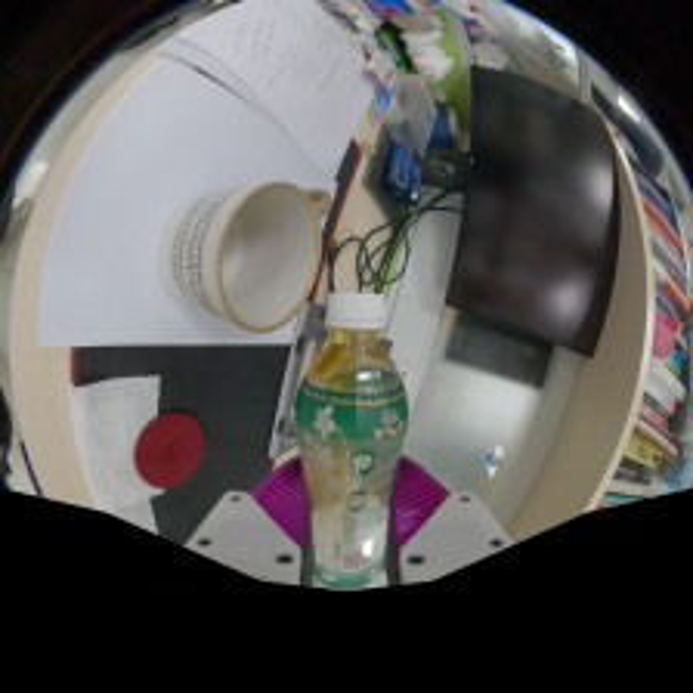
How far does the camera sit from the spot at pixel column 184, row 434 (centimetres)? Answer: roughly 20.7 centimetres
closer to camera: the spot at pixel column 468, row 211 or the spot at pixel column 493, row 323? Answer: the spot at pixel column 468, row 211
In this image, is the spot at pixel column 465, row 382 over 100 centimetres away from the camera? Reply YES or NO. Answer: NO
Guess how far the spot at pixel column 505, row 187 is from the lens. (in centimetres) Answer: roughly 34.0 centimetres
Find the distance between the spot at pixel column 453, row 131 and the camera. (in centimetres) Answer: roughly 40.0 centimetres
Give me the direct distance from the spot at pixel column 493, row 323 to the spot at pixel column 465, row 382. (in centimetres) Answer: roughly 13.1 centimetres
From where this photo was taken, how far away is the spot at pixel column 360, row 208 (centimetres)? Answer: roughly 38.9 centimetres
